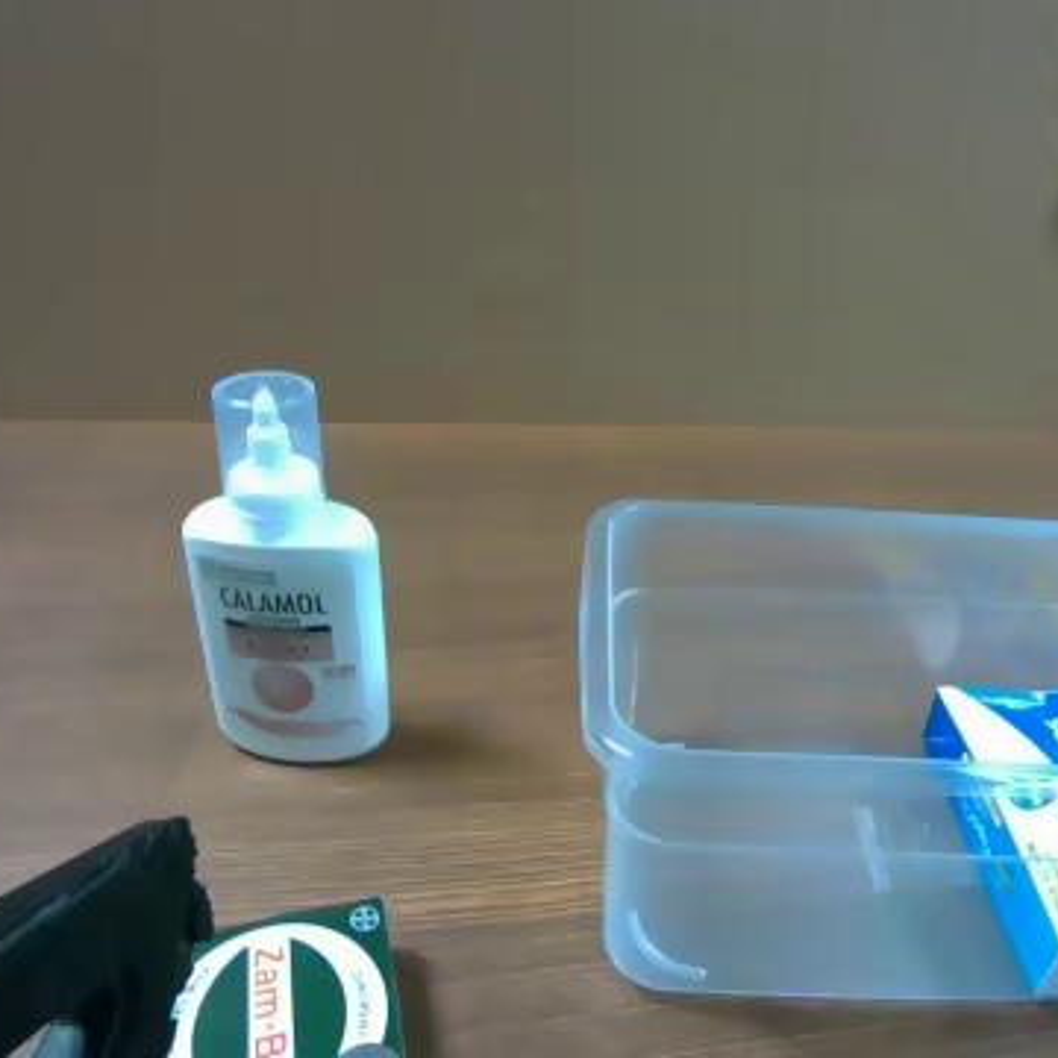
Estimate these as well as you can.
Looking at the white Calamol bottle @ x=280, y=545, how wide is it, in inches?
2.3 in, roughly.
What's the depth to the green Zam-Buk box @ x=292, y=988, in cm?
Somewhere near 23.7 cm.
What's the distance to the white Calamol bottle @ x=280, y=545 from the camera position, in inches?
The white Calamol bottle @ x=280, y=545 sits about 11.6 in away.
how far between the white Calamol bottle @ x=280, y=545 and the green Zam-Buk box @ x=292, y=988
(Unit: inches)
About 5.0 in apart.
